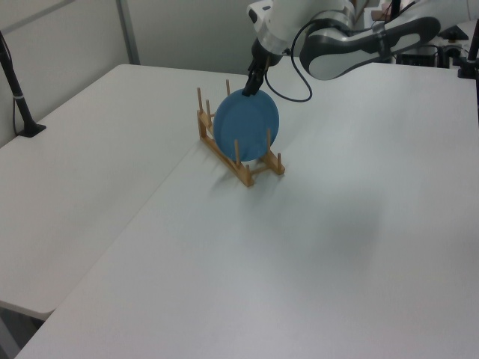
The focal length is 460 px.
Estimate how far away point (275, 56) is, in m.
1.031
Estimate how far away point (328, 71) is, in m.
0.902
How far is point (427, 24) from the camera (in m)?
0.810
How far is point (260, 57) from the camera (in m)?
1.048
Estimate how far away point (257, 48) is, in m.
1.038
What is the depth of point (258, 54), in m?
1.044
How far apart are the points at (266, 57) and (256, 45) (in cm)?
3.7
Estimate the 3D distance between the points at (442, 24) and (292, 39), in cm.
29.6
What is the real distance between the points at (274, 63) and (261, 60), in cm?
3.1
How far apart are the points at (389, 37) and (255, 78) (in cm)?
33.2
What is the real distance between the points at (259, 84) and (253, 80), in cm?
1.8
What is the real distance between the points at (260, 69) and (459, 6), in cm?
43.9
